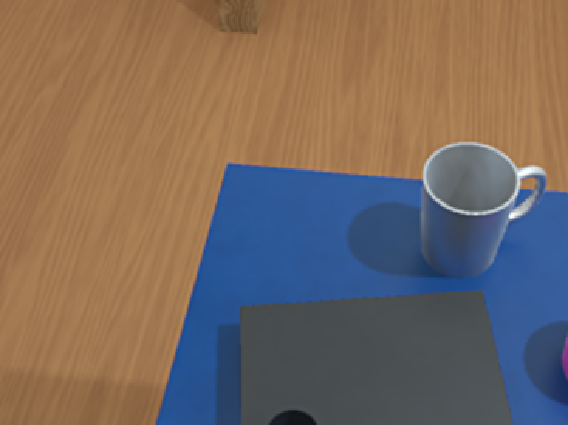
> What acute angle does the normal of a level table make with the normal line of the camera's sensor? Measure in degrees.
40 degrees
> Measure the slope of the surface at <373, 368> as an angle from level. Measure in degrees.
0 degrees
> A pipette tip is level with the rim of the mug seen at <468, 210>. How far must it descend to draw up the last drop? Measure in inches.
3.7 inches
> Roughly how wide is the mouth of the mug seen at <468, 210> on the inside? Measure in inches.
3.0 inches
